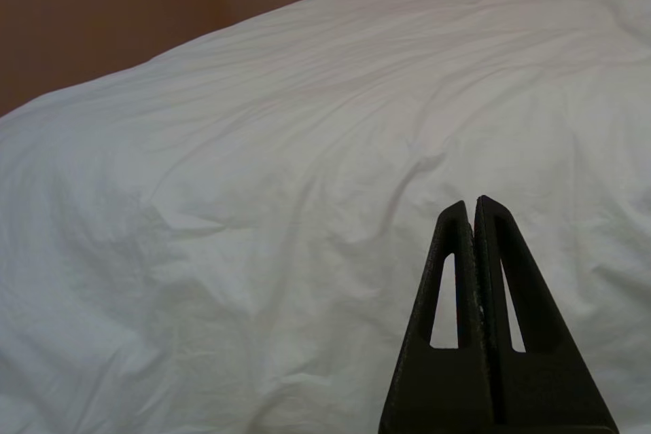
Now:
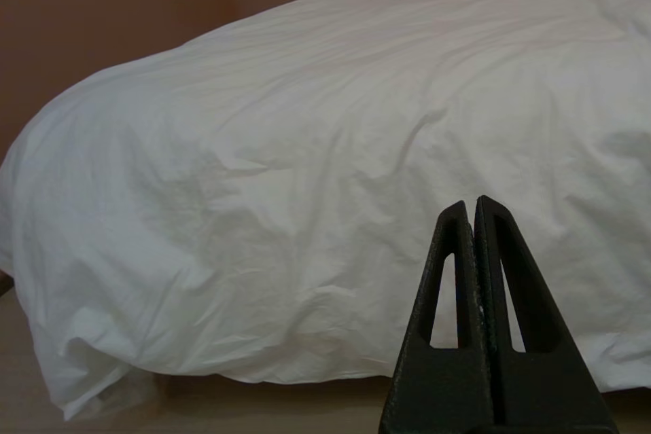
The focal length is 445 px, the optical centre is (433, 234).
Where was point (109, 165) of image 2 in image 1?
[31, 220]
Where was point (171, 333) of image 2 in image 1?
[109, 425]
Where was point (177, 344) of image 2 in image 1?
out of view
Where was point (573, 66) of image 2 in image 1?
[600, 99]
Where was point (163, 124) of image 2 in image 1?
[98, 170]
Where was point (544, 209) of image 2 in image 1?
[567, 282]
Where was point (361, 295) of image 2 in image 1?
[339, 383]
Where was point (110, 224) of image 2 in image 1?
[30, 295]
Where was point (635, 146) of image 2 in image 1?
out of view
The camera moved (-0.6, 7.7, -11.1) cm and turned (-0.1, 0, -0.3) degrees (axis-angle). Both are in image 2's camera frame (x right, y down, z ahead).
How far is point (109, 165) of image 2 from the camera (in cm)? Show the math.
Same point in image 1: (31, 220)
Lens distortion: small
Without the rotation = (31, 220) rotated by (0.1, 0, 0.3) degrees = (31, 217)
Disparity in x = 31 - 109 = -78 px
Pixels from centre = 31 - 433 = -402 px
Depth = (focal length × move right - pixels from centre × move ahead) / disparity = (445 × (-0.6) - (-402) × (-11.1)) / (-78) = (-267 - 4462.2) / (-78) = -4729.2 / (-78) = 60.6 cm
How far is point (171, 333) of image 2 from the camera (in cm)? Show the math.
Same point in image 1: (109, 425)
Lens distortion: small
Without the rotation = (109, 425) rotated by (0.1, 0, 0.3) degrees = (108, 422)
Disparity in y = 422 - 333 = 89 px
Pixels from centre = 422 - 234 = 188 px
Depth = (focal length × move down - pixels from centre × move ahead) / disparity = (445 × 7.7 - 188 × (-11.1)) / 89 = (3426.5 - (-2086.8)) / 89 = 5513.3 / 89 = 61.9 cm
